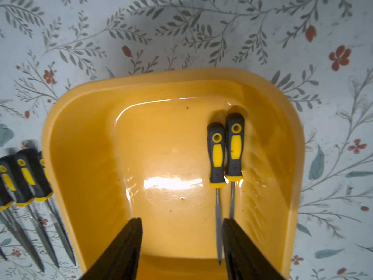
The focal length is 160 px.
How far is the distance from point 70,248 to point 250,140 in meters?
0.28

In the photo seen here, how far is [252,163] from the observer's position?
15.6cm

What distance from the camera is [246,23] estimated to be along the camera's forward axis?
0.13m

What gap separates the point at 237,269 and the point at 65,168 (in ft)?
0.41

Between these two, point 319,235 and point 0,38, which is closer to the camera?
point 0,38

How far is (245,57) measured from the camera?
0.450 feet

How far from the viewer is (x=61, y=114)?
0.309ft

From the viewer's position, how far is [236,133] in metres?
0.14

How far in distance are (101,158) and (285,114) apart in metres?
0.15

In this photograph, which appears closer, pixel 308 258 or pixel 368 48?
pixel 368 48

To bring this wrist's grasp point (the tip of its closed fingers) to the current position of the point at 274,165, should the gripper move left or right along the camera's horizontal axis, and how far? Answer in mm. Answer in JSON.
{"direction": "right", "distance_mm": 66}

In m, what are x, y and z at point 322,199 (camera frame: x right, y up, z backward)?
(0.144, -0.059, -0.170)

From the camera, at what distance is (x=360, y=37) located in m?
0.13

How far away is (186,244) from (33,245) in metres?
0.23

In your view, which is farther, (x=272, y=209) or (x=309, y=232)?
(x=309, y=232)

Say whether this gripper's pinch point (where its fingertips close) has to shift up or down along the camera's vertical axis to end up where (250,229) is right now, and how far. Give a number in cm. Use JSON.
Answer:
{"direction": "down", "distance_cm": 4.3}

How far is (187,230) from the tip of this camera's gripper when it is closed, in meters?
0.11

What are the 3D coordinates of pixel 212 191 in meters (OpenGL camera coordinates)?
(0.029, -0.052, -0.175)

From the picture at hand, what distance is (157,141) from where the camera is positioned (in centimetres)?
16.2

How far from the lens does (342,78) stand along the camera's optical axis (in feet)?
0.45

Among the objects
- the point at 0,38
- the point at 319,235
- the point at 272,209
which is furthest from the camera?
the point at 319,235

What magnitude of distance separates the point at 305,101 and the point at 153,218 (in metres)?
0.20

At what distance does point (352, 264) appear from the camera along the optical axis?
19.1 centimetres

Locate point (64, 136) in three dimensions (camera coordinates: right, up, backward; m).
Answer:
(-0.086, 0.002, -0.108)

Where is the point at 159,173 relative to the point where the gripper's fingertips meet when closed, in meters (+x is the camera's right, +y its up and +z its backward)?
(-0.029, 0.014, -0.078)

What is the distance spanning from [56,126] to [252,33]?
0.531 feet

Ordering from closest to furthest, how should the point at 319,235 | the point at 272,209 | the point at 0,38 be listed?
the point at 272,209 → the point at 0,38 → the point at 319,235
